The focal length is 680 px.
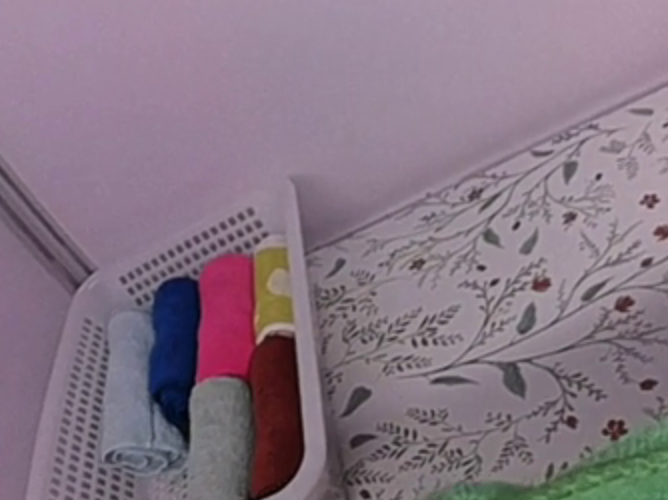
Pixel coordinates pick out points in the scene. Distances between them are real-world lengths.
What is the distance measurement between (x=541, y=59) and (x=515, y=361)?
303mm

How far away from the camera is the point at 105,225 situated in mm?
702

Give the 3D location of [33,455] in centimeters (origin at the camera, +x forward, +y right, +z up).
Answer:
(56.5, -27.6, -18.6)

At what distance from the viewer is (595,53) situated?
0.610 m

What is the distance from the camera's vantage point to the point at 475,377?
493mm

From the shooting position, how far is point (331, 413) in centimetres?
52.8

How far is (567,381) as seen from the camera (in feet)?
1.473

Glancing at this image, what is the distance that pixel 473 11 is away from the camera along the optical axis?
22.94 inches

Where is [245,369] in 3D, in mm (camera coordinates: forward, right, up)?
(532, -71, -94)

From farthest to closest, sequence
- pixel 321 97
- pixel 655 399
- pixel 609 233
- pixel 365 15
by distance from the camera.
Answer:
pixel 321 97
pixel 365 15
pixel 609 233
pixel 655 399

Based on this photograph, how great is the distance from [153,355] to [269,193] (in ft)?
0.596

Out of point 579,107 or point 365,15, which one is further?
point 579,107

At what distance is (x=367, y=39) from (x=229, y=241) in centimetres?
23.1

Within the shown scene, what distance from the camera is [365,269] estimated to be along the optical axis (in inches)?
25.46

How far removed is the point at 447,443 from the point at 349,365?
5.04 inches

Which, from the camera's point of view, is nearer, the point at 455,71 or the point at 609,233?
the point at 609,233

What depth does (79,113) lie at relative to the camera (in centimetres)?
62.2

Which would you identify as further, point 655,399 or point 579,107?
point 579,107

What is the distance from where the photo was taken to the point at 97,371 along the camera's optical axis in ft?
2.040

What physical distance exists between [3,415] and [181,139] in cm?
30.7

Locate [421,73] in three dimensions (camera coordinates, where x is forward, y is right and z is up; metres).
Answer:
(0.618, 0.080, 0.165)

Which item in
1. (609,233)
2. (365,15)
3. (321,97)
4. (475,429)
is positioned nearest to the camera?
(475,429)

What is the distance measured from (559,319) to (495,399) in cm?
7.9
